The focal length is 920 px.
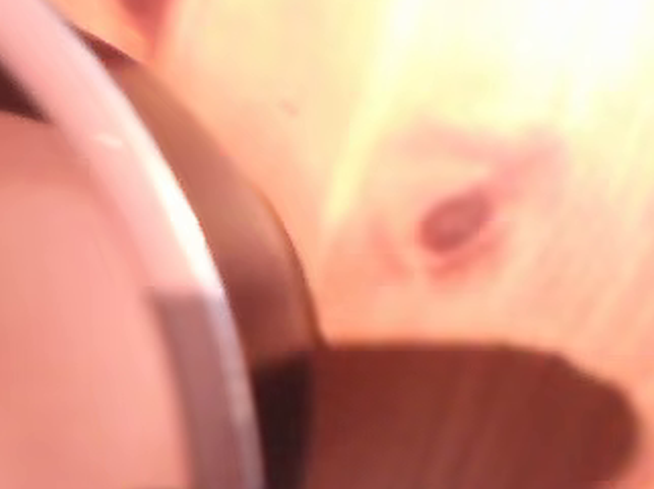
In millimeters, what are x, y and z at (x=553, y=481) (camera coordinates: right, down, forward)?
(46, 48, 190)

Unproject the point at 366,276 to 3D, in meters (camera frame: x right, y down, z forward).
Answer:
(0.008, 0.007, 0.194)

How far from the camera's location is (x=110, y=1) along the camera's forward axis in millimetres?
201

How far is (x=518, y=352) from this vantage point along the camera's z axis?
7.46 inches

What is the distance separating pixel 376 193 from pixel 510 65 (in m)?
0.035

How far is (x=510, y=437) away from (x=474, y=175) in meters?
0.054

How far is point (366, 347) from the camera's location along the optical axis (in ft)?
0.641

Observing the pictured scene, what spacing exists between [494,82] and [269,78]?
45mm

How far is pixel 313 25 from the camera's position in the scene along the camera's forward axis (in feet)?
0.633

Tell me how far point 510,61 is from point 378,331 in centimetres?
5.9

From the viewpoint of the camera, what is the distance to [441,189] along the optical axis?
0.624 feet

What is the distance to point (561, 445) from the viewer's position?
0.189 metres

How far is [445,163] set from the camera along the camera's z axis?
0.190 metres

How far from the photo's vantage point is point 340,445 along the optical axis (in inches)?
7.81

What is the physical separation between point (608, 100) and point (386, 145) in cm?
4.2

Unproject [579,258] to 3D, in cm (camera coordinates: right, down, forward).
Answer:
(4.9, 0.3, 18.6)

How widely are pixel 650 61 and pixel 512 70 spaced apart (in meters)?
0.024

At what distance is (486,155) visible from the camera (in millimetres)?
188
